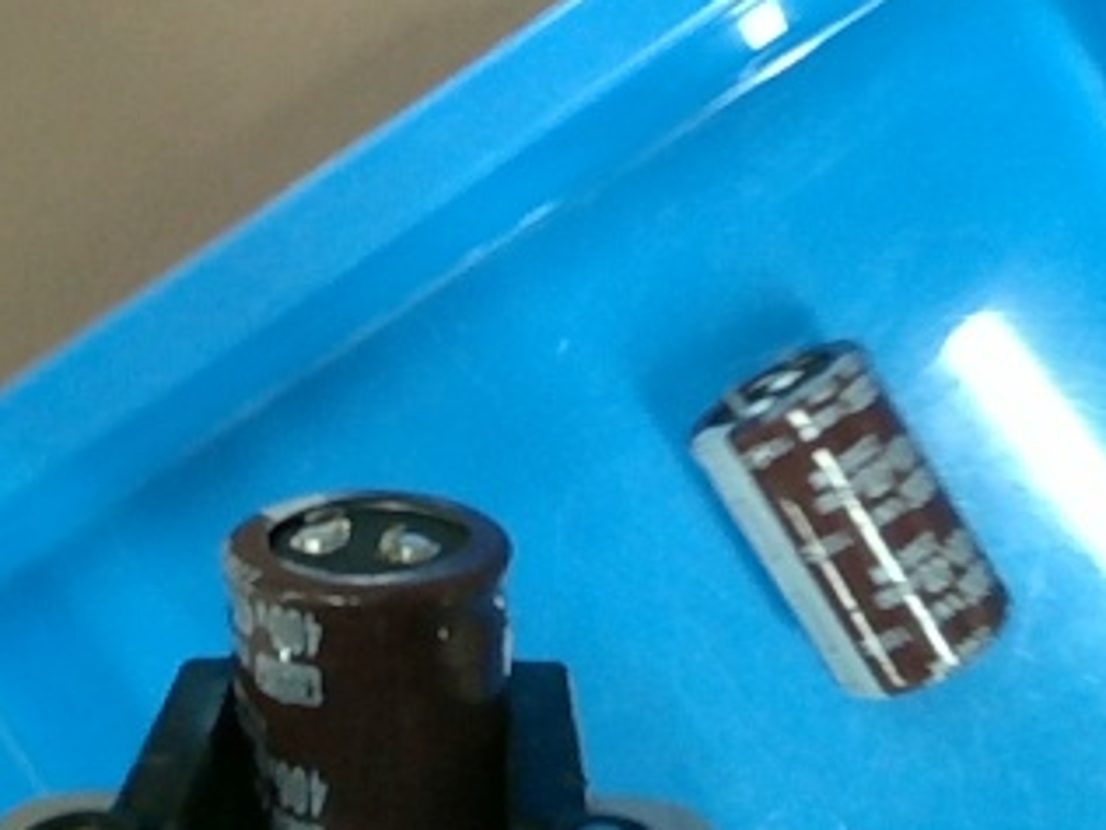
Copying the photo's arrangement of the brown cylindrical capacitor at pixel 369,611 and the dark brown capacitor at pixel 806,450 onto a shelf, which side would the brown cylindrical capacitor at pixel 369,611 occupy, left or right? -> left
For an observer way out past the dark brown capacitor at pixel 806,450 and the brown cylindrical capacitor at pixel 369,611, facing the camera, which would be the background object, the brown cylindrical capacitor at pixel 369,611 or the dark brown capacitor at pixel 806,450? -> the brown cylindrical capacitor
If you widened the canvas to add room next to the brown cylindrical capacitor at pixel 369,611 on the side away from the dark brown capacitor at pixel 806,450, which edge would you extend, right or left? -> left
